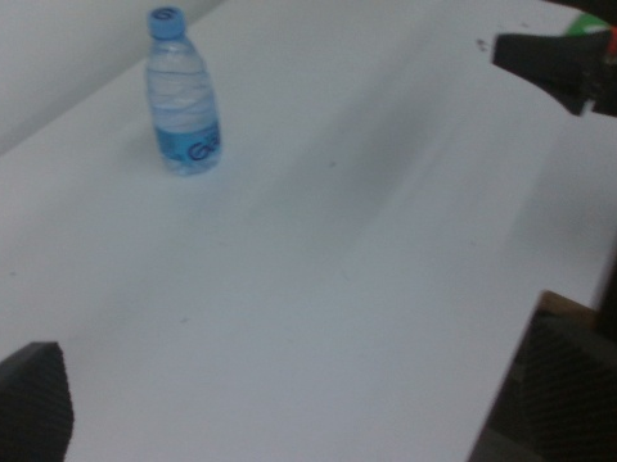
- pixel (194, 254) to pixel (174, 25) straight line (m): 0.202
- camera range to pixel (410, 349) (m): 0.480
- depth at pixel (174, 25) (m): 0.480
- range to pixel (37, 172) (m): 0.602
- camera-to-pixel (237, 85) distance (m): 0.693
